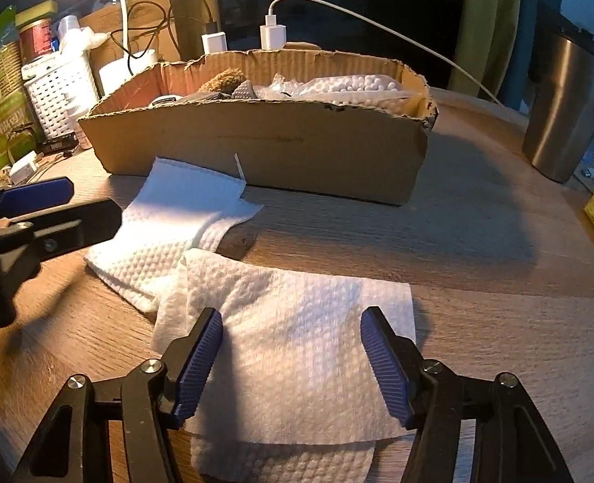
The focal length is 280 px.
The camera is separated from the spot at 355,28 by 587 mm.
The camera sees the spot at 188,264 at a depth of 134 mm.
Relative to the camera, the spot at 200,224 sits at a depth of 157 mm.
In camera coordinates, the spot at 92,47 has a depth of 245 mm.
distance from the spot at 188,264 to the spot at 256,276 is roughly 36 mm
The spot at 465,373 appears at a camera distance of 104 mm.
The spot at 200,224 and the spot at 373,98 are 136 mm apart.
